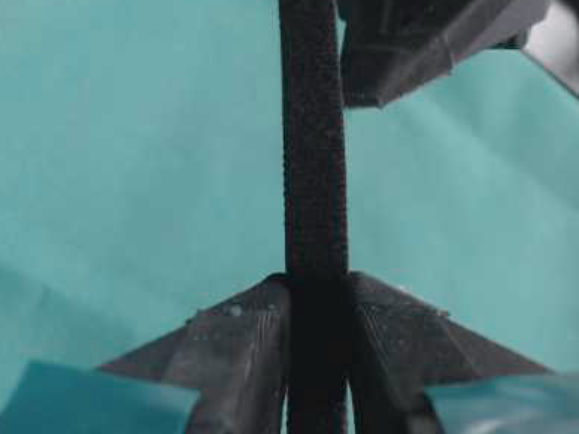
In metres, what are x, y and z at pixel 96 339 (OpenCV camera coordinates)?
(-0.083, 0.053, 0.408)

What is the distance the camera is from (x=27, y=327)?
393mm

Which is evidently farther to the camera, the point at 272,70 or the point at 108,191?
the point at 272,70

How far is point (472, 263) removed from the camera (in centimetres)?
57.9

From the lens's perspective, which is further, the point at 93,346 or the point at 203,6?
the point at 203,6

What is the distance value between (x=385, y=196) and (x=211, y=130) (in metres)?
0.12

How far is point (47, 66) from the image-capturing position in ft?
1.54

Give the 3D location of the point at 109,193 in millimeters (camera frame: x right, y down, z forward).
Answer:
(-85, -11, 452)

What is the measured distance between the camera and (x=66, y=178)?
1.451 feet

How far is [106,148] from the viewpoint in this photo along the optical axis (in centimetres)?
46.5

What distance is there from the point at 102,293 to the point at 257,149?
0.14 metres

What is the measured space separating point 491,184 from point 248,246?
0.709ft

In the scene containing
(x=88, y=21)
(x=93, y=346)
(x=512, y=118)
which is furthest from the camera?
(x=512, y=118)

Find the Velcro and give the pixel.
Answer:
(314, 133)

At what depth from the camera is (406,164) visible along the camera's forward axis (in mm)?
590

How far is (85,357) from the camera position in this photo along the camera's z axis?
0.40m

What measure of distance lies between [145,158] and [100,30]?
3.08 inches

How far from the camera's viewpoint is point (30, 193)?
1.402 ft
